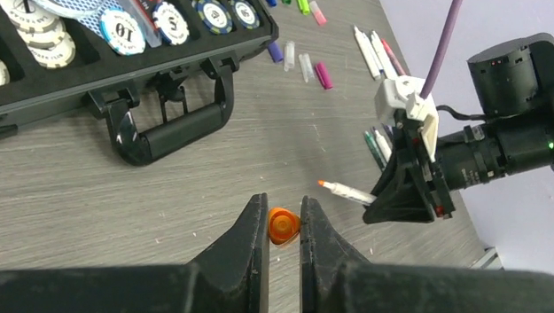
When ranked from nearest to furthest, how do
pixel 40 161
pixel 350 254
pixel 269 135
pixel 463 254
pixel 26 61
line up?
pixel 350 254, pixel 26 61, pixel 40 161, pixel 269 135, pixel 463 254

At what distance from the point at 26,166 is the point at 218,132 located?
17.3cm

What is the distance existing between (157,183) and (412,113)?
22.5cm

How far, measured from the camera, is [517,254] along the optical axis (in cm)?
71.6

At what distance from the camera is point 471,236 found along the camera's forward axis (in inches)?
27.67

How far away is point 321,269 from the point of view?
0.246 feet

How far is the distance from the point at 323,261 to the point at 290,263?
0.323 metres

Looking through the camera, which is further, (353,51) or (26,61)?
(353,51)

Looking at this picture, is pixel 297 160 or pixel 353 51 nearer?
pixel 297 160

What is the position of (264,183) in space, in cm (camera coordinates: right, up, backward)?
(-1.3, -2.9, -41.1)

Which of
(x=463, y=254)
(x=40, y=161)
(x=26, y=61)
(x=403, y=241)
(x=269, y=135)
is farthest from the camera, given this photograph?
(x=463, y=254)

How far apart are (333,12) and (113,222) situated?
1.730 feet

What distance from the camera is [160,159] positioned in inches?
13.39

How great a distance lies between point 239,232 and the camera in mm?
103

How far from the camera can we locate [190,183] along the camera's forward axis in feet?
1.150

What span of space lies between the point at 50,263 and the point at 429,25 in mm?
791

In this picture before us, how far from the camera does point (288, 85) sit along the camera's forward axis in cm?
50.1

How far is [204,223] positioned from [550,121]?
1.058 ft

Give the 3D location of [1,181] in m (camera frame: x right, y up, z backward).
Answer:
(-0.182, -0.016, -0.257)

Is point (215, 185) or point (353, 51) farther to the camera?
point (353, 51)

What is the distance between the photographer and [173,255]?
0.315 meters

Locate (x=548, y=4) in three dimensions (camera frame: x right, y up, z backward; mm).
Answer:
(474, 265, -650)

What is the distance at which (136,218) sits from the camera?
30.6cm
